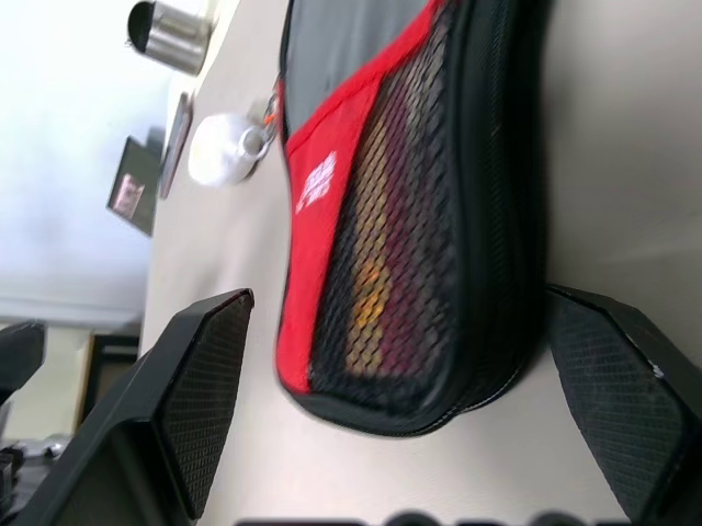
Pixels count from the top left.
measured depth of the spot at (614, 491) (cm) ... 7.4
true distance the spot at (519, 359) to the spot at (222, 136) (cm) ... 26.6
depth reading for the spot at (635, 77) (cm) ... 9.6
